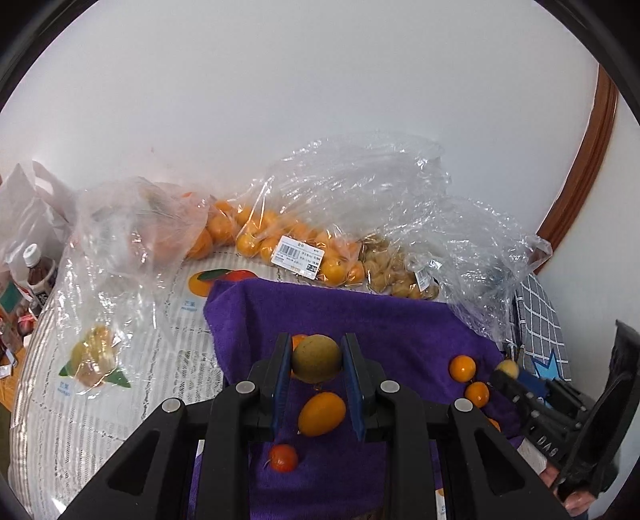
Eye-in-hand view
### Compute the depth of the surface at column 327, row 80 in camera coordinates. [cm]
About 24.5 centimeters.

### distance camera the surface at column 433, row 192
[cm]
That's 31.3 centimeters.

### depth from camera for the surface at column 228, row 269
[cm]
It's roughly 28.2 centimeters from the lens.

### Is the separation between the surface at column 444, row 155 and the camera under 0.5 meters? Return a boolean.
true

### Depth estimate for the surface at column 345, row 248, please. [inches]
It's about 12.3 inches away.

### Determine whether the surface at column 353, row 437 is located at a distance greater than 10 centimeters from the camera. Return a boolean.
true

